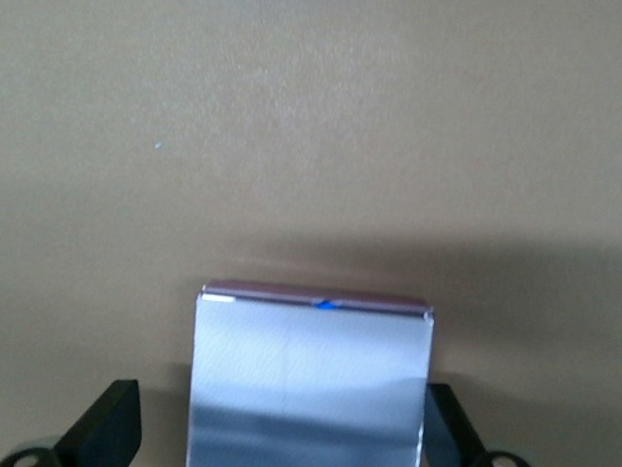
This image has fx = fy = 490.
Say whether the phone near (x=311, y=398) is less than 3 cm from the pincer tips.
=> Yes
